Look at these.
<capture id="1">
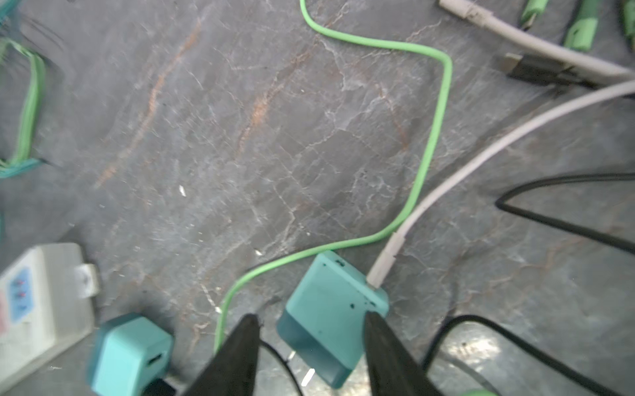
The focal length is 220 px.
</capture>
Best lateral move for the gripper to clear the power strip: right.
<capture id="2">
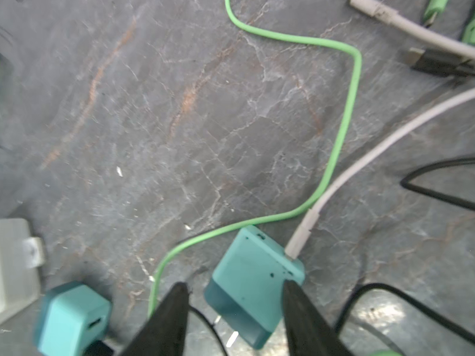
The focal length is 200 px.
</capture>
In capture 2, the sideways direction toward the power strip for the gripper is left.
